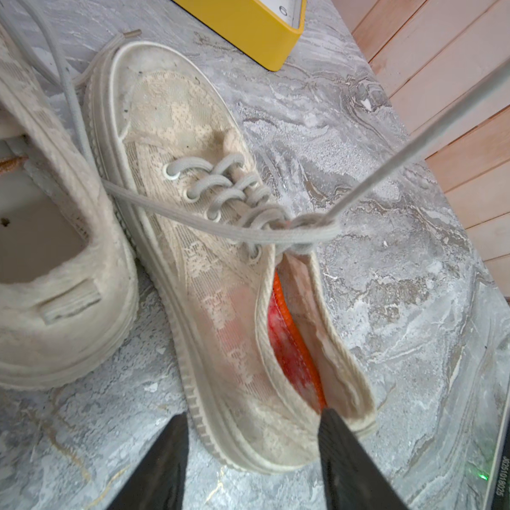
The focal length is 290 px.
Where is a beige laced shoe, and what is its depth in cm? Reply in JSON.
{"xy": [169, 145], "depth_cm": 15.5}
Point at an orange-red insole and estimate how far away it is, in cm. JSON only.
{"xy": [294, 358], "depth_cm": 14.6}
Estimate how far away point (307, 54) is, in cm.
33.6
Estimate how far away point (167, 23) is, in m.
0.24
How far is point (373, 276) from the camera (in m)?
0.28
